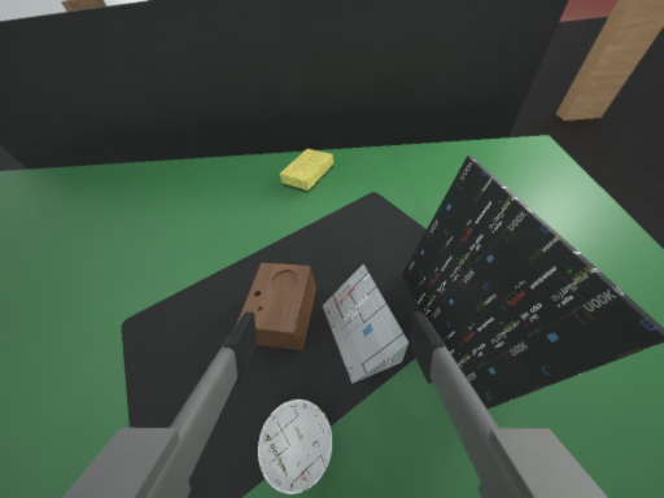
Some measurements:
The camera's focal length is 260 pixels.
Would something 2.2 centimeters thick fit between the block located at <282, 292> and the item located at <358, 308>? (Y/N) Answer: N
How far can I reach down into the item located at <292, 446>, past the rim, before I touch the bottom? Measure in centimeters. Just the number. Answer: 1.3
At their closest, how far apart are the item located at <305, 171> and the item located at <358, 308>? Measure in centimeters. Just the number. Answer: 21.2
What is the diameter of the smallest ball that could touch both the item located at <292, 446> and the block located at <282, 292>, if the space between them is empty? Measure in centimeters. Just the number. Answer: 4.8
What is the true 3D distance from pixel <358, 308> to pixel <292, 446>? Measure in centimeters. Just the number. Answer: 13.0
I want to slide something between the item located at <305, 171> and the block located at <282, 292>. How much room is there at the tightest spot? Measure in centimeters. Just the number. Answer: 18.5
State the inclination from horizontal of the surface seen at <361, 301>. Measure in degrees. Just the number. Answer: 45
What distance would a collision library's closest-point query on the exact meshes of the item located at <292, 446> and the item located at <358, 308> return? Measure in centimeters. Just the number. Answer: 3.8
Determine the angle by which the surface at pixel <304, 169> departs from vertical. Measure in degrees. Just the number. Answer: 90
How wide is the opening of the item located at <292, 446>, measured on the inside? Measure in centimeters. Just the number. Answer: 5.8
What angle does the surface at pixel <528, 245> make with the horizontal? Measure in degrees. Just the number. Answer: 76
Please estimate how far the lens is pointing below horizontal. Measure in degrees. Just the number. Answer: 50
